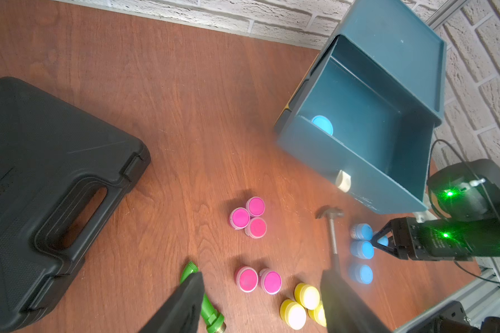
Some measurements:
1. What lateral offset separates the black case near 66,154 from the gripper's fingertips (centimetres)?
left 25.2 centimetres
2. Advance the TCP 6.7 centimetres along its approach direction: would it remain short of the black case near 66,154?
yep
